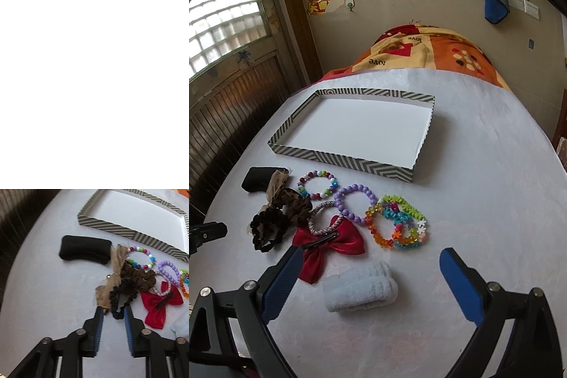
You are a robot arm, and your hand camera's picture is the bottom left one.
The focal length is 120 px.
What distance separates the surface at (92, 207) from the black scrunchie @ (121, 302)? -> approximately 29.1 cm
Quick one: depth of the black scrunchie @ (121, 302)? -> approximately 20.9 cm
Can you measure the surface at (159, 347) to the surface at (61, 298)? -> approximately 18.9 cm
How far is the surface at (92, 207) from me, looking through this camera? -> approximately 29.9 cm
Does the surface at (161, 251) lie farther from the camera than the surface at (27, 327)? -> yes
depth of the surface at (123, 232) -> approximately 25.3 cm
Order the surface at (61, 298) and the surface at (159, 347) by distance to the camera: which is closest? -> the surface at (159, 347)
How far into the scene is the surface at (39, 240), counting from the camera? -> approximately 26.0 cm
